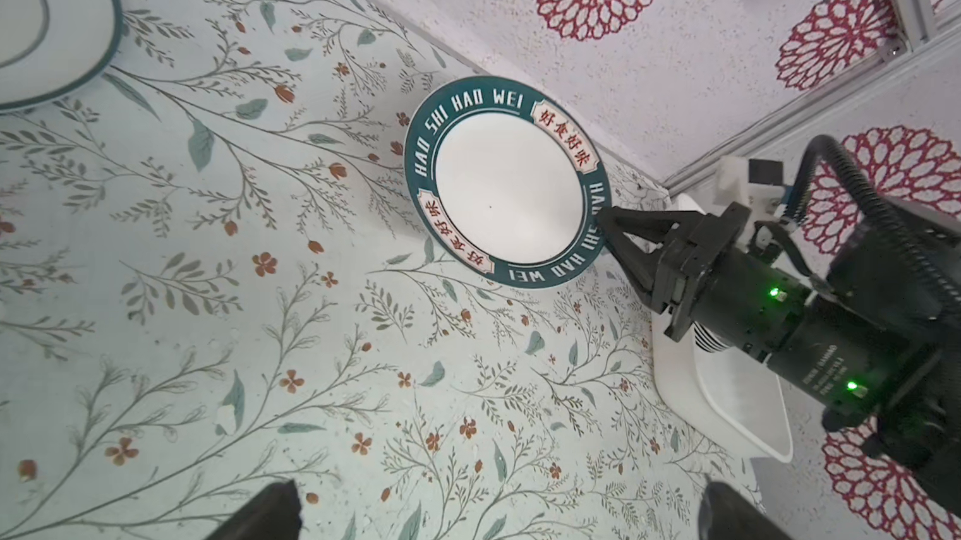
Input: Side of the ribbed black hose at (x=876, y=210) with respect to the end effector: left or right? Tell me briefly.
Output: In this image, the ribbed black hose at (x=876, y=210) sits on the gripper's right.
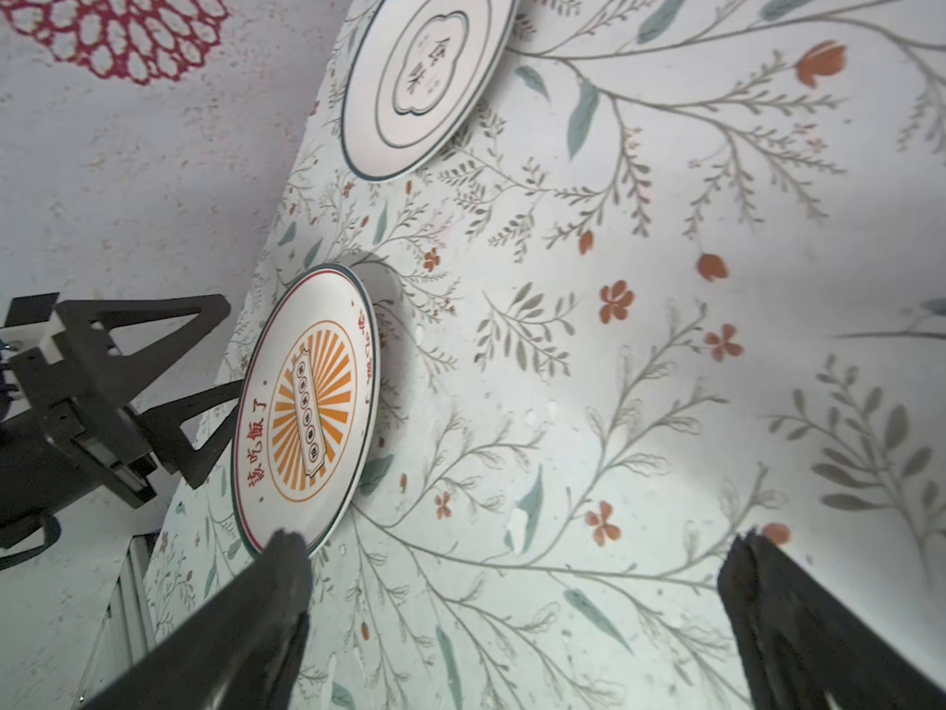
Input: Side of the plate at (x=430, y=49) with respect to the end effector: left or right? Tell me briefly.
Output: In this image, the plate at (x=430, y=49) sits on the gripper's left.
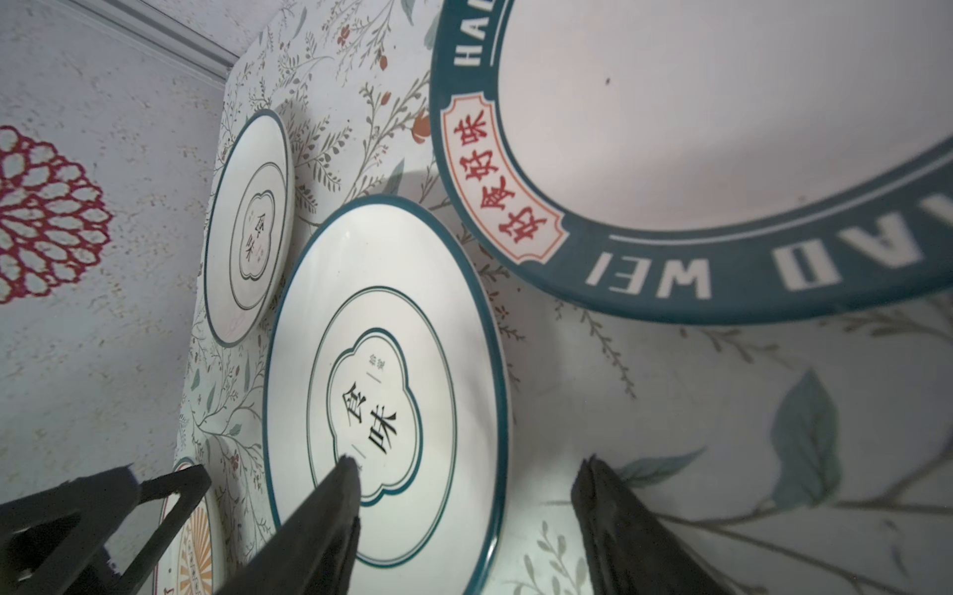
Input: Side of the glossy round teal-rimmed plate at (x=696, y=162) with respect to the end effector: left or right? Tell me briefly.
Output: In this image, the glossy round teal-rimmed plate at (x=696, y=162) sits on the gripper's right.
